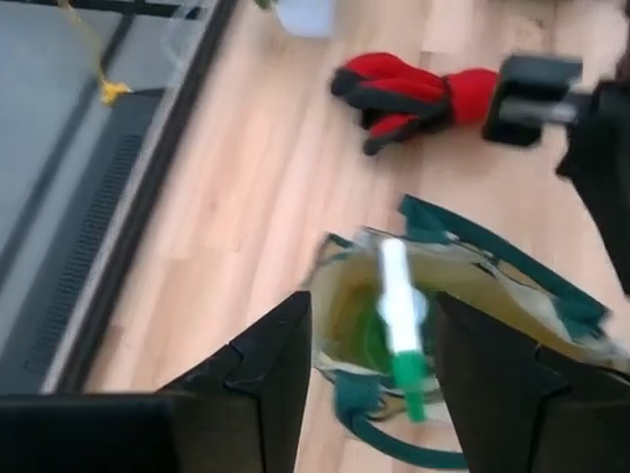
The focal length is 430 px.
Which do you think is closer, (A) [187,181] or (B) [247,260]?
(B) [247,260]

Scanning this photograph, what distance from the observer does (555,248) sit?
0.38 m

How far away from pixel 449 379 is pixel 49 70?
2064mm

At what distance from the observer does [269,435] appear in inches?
2.64

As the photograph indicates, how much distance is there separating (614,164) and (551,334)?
0.322 ft

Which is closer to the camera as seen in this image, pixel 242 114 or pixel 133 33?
pixel 242 114

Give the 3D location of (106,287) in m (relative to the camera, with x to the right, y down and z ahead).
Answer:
(-0.204, 0.050, 0.425)

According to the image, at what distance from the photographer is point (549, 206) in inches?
15.64

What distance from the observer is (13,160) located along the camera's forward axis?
159.0 cm

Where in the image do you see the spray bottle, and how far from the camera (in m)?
[399, 326], 0.209 m

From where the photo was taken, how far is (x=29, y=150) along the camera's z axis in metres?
1.59

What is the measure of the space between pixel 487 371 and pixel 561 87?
16.0 centimetres

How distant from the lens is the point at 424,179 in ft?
1.41

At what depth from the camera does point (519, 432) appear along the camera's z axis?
0.06m

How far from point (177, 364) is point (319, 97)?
31.8cm

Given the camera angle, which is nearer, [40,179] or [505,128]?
[505,128]

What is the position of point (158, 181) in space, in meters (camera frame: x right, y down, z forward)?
(-0.170, -0.059, 0.470)

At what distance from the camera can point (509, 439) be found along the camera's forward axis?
65 mm
